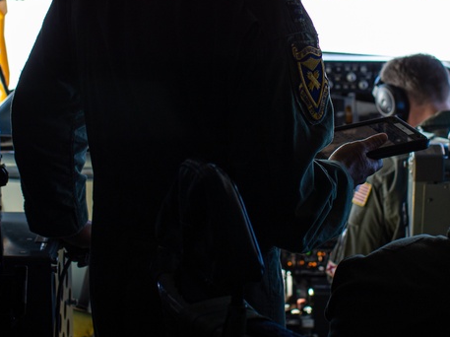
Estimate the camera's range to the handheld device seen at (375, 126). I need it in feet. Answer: ~6.2 ft.
